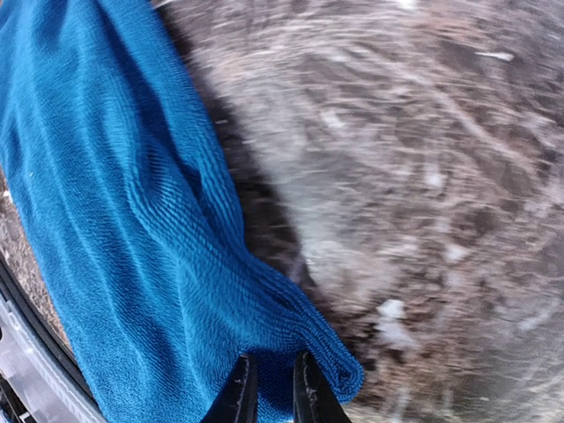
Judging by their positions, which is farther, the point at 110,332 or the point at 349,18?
the point at 110,332

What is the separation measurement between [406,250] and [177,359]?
0.312 ft

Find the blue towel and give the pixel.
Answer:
[133,221]

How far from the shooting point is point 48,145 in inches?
4.48

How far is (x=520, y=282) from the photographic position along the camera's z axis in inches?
2.53

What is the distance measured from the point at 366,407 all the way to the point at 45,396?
0.410 metres

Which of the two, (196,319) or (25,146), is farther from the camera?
(25,146)

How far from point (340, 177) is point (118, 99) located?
0.082 m

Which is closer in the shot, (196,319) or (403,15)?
(403,15)

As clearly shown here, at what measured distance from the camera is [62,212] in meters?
0.125

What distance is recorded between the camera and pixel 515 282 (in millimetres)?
65

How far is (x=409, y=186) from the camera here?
73mm

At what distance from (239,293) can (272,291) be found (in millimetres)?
10

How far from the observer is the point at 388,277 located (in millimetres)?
80

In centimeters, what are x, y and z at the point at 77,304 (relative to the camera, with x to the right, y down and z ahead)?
(-10.3, 4.8, 13.0)

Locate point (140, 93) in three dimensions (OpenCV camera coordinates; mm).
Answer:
(-47, -42, 94)

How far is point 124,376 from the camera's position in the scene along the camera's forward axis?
0.124 meters

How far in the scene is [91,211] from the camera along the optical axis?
0.357 feet
